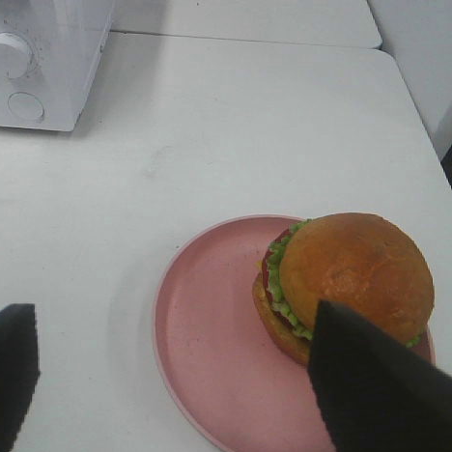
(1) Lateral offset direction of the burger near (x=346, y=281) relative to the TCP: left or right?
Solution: Right
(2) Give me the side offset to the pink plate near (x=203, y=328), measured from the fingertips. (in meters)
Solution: Right by 0.028 m
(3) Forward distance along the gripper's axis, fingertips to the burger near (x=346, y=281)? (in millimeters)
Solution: Around 164 mm
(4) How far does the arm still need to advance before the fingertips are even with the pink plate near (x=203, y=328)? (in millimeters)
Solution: Around 223 mm
